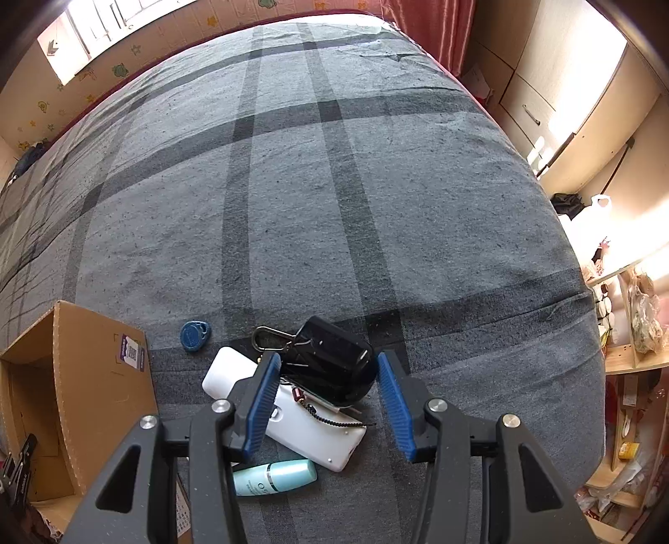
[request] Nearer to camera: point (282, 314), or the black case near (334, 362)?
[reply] the black case near (334, 362)
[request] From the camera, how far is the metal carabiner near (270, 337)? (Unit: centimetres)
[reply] 20.6 centimeters
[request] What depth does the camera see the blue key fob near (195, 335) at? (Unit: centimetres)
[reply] 20.5 centimeters
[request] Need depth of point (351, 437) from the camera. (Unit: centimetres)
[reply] 16.8 centimeters
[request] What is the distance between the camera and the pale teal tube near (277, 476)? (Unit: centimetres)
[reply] 15.5 centimeters
